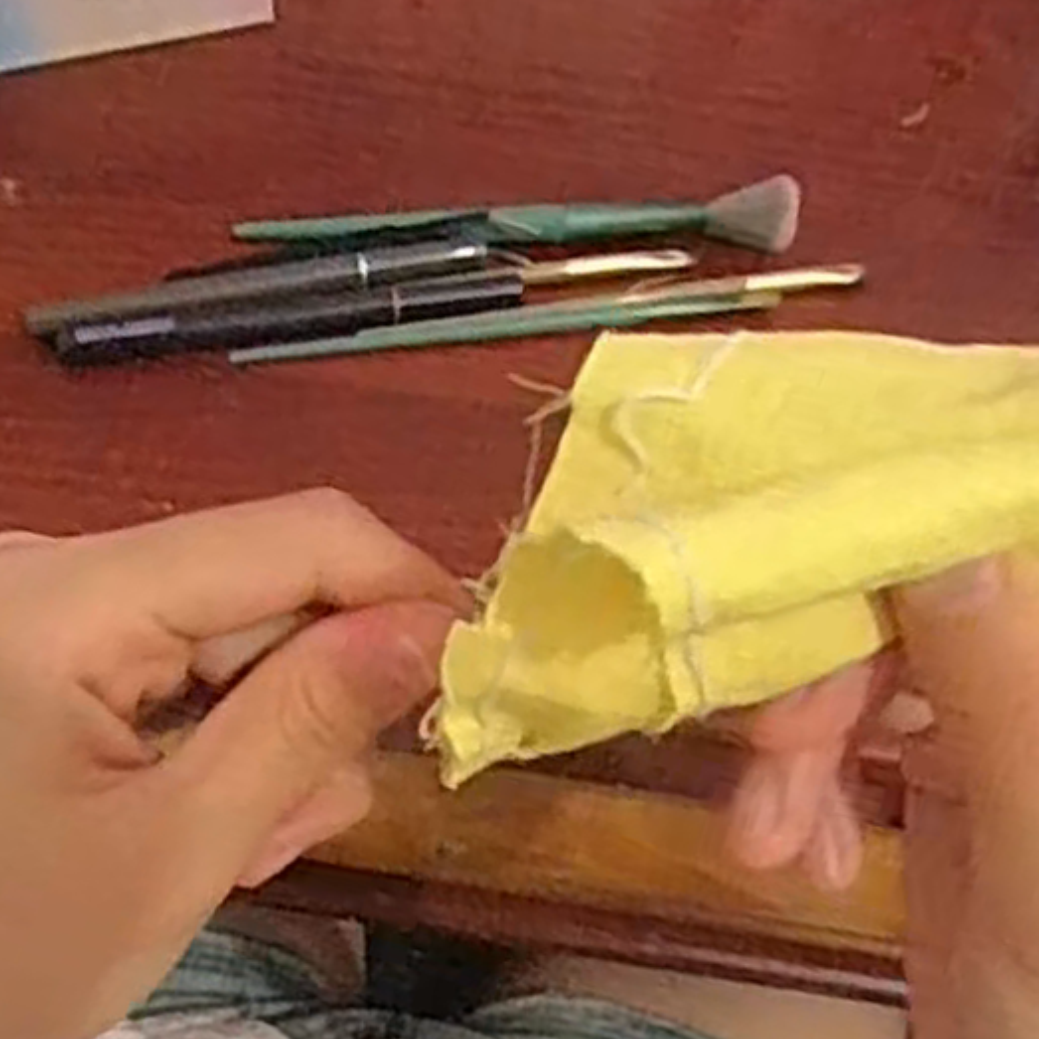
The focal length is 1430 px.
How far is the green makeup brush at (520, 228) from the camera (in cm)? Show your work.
Edge pixels: (237, 224), (800, 221)
Real size parallel to the image plane ≈ 15.7 cm
Apparent size = sqrt((800 - 237)^2 + (224 - 221)^2) = 563 px
Depth = focal length * real size / apparent size = 1430 * 15.7 / 563 = 39.9 cm
